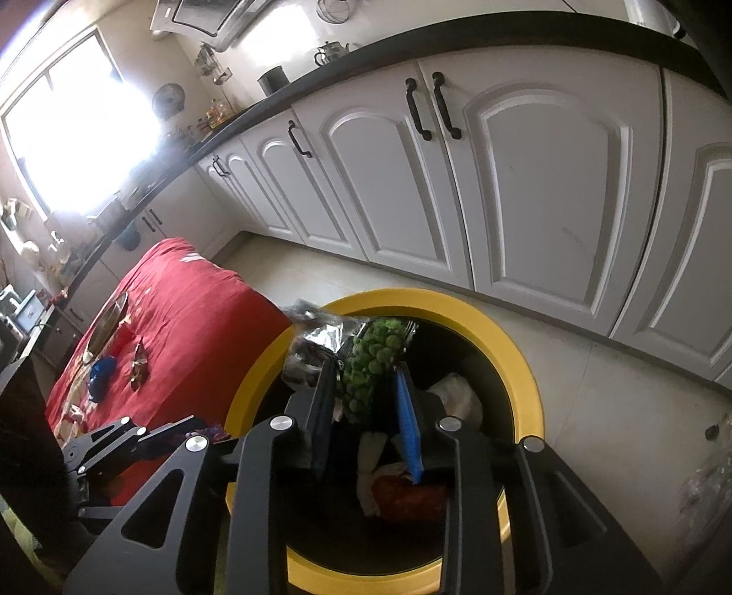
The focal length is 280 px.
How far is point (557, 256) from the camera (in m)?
0.464
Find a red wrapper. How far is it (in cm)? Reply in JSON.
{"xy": [407, 497], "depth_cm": 29.6}
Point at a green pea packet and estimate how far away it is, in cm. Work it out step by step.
Location: (373, 362)
Edges: (343, 405), (389, 317)
Span in pixels = sqrt((389 - 343)^2 + (405 - 317)^2) = 99 px
Real span ≈ 4.2 cm
Distance = focal length * real span / span in pixels = 280 * 4.2 / 99 = 11.9 cm
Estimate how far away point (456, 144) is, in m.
0.435
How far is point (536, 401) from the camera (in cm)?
15.0
